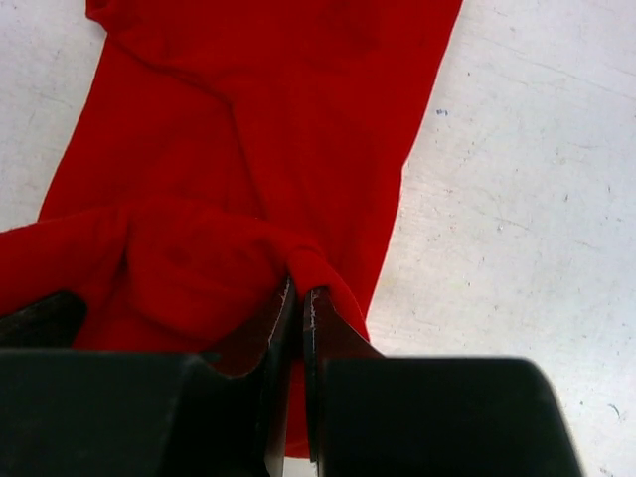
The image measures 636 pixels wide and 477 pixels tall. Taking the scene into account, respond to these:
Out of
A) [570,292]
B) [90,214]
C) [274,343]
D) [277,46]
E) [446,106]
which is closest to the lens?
[274,343]

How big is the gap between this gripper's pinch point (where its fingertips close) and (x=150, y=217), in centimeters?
6.6

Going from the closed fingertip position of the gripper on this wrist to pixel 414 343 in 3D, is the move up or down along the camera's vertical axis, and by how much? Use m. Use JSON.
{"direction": "down", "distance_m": 0.043}

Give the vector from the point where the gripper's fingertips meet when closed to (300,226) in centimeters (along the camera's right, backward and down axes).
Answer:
(-0.3, -4.7, -2.6)

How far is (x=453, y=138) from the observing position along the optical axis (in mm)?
226

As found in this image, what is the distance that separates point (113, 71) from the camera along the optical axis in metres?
0.19

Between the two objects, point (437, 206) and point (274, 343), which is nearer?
point (274, 343)

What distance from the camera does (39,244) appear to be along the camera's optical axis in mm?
128

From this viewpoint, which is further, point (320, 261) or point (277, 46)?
point (277, 46)

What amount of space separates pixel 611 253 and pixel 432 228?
0.405 ft

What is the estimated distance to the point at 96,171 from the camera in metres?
0.19

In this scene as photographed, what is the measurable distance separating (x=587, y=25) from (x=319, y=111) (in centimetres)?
17.7

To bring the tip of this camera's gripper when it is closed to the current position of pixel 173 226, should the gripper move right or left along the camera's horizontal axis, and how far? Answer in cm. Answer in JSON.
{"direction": "left", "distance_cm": 5.0}

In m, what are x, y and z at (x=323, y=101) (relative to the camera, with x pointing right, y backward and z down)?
(0.003, -0.197, -0.072)

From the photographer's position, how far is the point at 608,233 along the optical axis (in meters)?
0.24

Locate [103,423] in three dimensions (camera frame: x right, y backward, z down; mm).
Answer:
(-17, -30, 14)

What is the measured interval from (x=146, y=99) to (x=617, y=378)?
0.33 meters

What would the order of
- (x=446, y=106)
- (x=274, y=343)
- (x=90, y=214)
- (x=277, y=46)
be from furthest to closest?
1. (x=446, y=106)
2. (x=277, y=46)
3. (x=90, y=214)
4. (x=274, y=343)

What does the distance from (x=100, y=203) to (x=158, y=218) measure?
0.06m

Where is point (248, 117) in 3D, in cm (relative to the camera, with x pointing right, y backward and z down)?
(-3.5, -19.5, -6.4)

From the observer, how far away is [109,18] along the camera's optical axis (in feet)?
0.60

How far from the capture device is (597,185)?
9.50 inches

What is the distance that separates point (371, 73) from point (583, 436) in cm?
26.9

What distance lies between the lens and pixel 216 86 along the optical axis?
0.19 metres

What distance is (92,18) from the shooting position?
0.605ft

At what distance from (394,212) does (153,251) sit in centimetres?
12.0

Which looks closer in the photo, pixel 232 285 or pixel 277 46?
pixel 232 285
